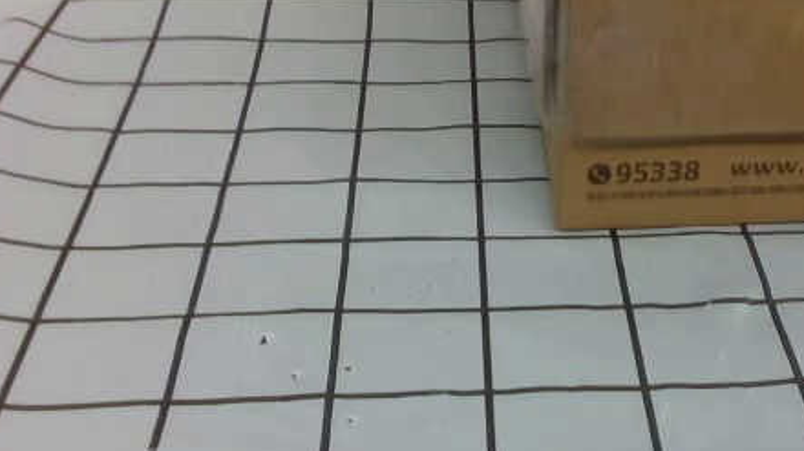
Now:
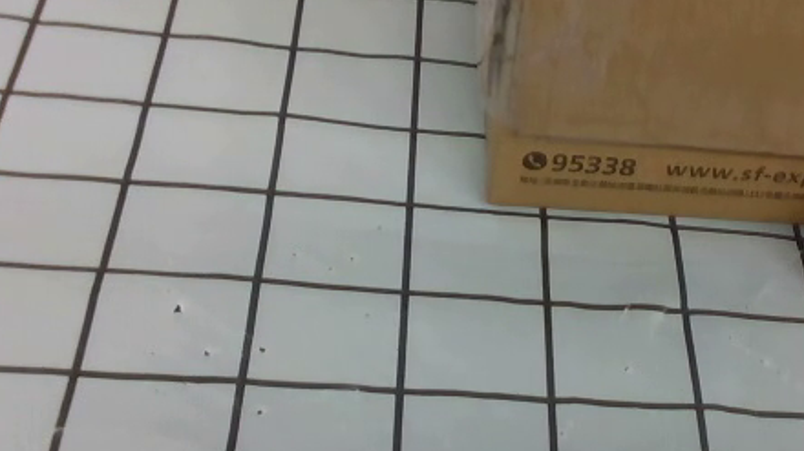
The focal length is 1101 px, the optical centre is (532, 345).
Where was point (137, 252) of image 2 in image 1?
[222, 299]
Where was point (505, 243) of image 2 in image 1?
[579, 261]
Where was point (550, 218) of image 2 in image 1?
[621, 237]
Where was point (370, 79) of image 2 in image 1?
[432, 146]
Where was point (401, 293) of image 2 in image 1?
[480, 310]
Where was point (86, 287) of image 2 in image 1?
[174, 331]
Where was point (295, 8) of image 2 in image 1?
[357, 100]
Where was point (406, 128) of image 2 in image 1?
[471, 180]
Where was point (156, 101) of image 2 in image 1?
[233, 181]
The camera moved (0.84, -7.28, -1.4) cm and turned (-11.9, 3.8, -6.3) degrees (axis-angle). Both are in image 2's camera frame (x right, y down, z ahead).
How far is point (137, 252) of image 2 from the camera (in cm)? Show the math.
In image 1: (222, 299)
Lens distortion: small
Without the rotation = (222, 299) rotated by (11.9, -3.8, 6.3) degrees = (150, 21)
Parallax in y = 21 - 252 = -231 px
Pixels from centre = 21 - 345 = -324 px
Depth = (focal length * move down - pixels from centre * move ahead) / parallax = (1101 * (-7.28) - (-324) * (-1.4)) / (-231) = (-8015.28 - 453.6) / (-231) = -8468.88 / (-231) = 36.7 cm
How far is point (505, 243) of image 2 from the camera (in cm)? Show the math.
In image 1: (579, 261)
Lens distortion: small
Without the rotation = (579, 261) rotated by (11.9, -3.8, 6.3) degrees = (528, 26)
Parallax in y = 26 - 243 = -217 px
Pixels from centre = 26 - 345 = -319 px
Depth = (focal length * move down - pixels from centre * move ahead) / parallax = (1101 * (-7.28) - (-319) * (-1.4)) / (-217) = (-8015.28 - 446.6) / (-217) = -8461.88 / (-217) = 39.0 cm
